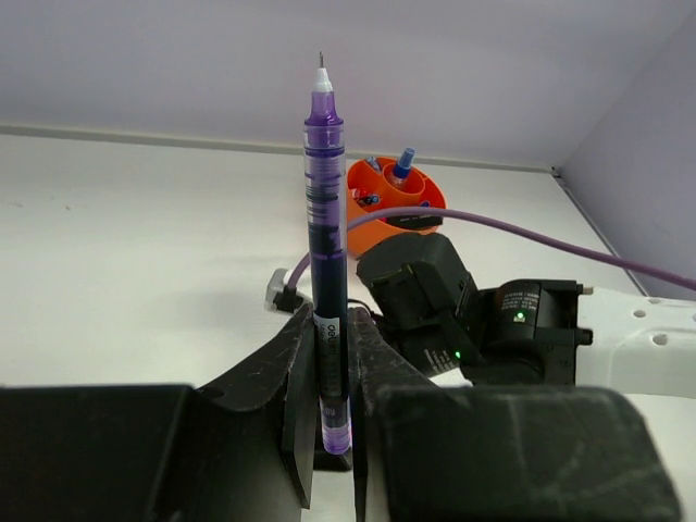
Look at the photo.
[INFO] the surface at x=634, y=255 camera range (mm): 836
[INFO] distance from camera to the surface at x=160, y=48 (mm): 564
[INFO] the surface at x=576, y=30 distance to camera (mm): 707
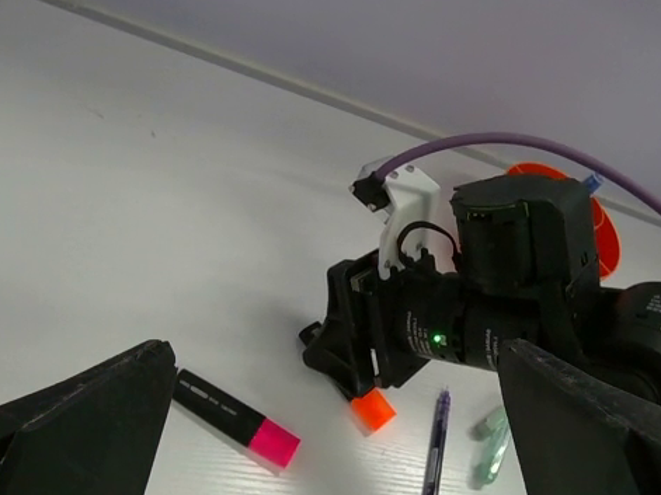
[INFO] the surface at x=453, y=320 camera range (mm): 329
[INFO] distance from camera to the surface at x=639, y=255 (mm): 726
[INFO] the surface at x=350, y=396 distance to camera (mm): 446
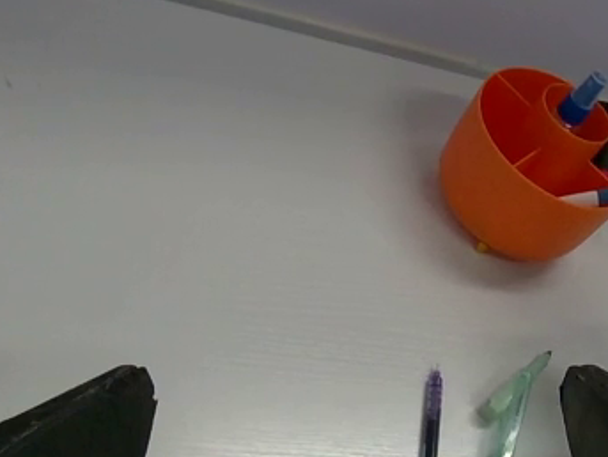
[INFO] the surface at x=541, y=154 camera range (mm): 519
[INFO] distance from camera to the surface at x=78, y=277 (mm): 450
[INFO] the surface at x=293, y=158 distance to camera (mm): 566
